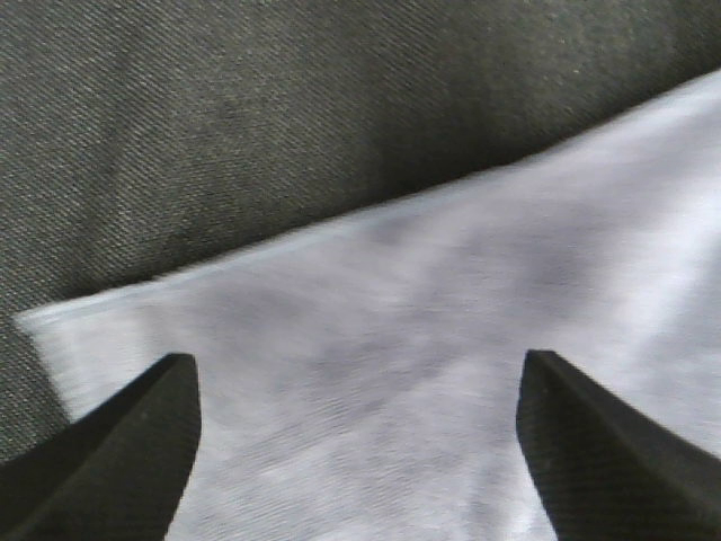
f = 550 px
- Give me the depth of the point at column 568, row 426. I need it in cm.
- 9.8 cm.
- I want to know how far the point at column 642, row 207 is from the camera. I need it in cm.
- 19.2 cm.
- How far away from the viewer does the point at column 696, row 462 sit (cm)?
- 7.7 cm.
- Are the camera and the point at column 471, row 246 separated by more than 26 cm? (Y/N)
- N.
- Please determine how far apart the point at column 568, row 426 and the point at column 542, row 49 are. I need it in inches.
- 5.6 in.
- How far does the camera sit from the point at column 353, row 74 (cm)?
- 19.4 cm.
